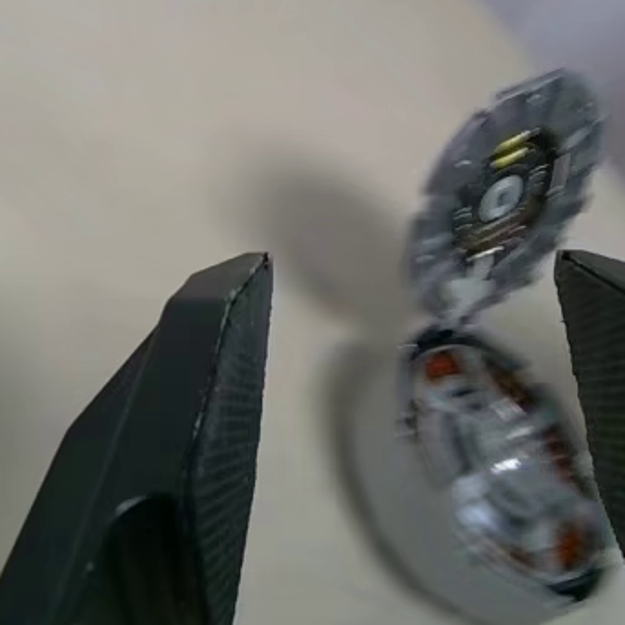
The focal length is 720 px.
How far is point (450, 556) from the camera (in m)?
0.191
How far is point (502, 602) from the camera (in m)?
0.192
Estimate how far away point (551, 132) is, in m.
0.235
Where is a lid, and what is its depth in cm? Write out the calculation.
Pixel: (507, 181)
Edges: (427, 309), (580, 78)
Apparent span = √((580 − 427)² + (309 − 78)²) = 277 px
Actual span ≈ 8.9 cm
Depth = focal length × actual span / apparent span = 720 × 8.9 / 277 = 23.1 cm
